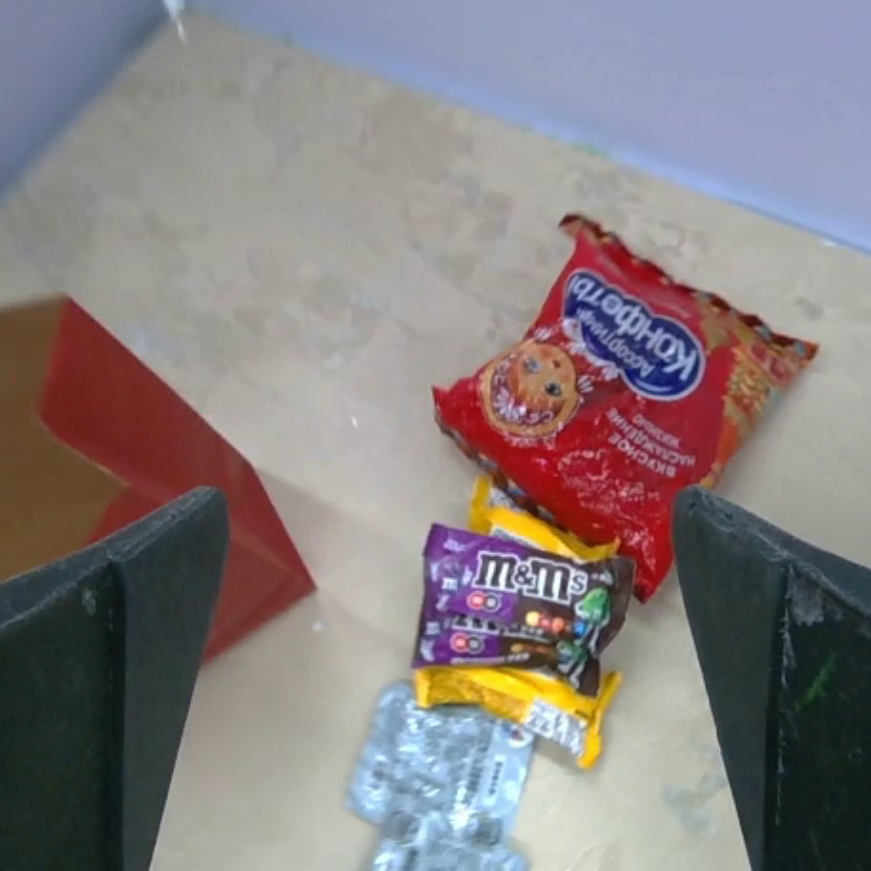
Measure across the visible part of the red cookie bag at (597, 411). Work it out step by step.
True size ≈ 20.1 cm
Edges: (530, 511), (685, 284)
Size in the image = sqrt((685 - 530)^2 + (511 - 284)^2) = 275 px
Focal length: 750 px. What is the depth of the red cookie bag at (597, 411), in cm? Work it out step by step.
Depth = focal length * true size / size in the image = 750 * 20.1 / 275 = 54.8 cm
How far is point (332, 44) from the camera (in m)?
0.74
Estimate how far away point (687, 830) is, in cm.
46.2
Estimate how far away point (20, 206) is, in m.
0.69
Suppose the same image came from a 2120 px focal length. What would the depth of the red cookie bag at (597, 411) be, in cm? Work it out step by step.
Depth = focal length * true size / size in the image = 2120 * 20.1 / 275 = 155.0 cm
